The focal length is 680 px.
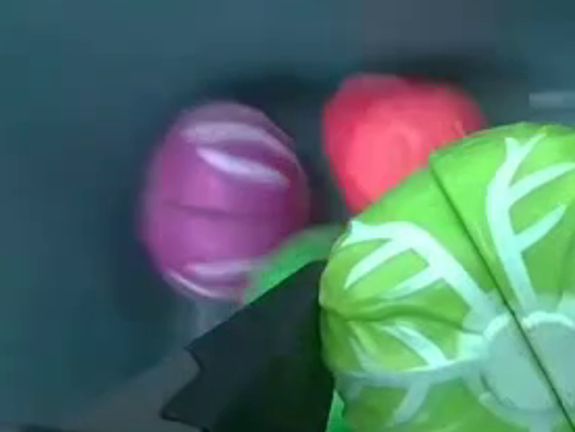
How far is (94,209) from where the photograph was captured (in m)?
0.20

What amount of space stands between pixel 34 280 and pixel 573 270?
0.15 metres

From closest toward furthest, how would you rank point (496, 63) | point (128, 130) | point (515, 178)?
point (515, 178) < point (496, 63) < point (128, 130)

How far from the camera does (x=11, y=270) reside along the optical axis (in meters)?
0.18

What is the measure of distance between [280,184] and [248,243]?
17 mm

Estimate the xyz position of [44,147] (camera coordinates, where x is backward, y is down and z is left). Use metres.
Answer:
(-0.183, -0.018, 0.059)

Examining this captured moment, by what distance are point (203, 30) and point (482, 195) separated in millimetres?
112

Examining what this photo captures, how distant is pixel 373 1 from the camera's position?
0.16m

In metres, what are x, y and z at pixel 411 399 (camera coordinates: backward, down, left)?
(-0.081, 0.022, -0.015)

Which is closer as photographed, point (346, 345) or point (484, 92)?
point (346, 345)

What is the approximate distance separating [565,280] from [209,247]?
11.9cm

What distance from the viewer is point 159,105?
0.20m

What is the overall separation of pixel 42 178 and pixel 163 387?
0.13 metres

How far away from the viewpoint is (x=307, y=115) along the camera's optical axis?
20.1cm

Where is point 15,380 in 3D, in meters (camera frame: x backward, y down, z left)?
(-0.183, 0.039, 0.064)

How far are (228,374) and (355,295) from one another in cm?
2.0

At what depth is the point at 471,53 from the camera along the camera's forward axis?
169 millimetres

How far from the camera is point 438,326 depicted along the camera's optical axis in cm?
7.9

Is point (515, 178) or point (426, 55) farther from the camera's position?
point (426, 55)

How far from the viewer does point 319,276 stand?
0.10m

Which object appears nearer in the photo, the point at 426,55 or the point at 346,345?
the point at 346,345

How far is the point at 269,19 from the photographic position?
168 millimetres

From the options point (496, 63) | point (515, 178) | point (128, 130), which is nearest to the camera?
point (515, 178)
